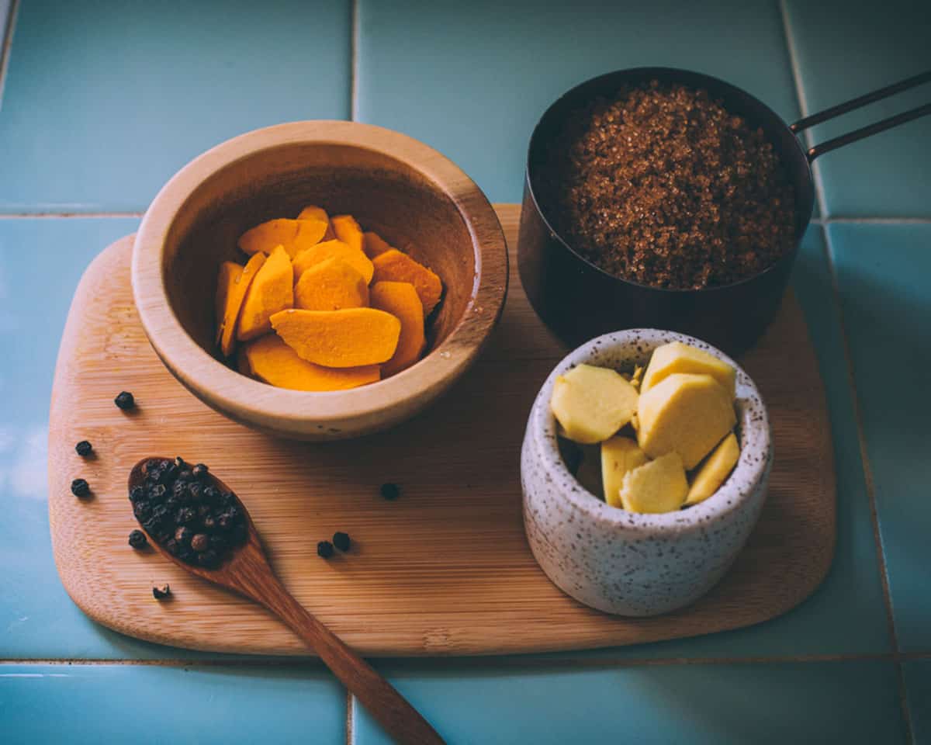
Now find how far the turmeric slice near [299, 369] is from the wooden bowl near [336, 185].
Just about 63 millimeters.
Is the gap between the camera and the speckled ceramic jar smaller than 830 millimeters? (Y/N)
Y
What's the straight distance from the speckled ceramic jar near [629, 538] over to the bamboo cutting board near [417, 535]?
They're about 72 millimeters apart.
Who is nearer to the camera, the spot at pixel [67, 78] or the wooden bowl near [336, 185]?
The wooden bowl near [336, 185] is closer.
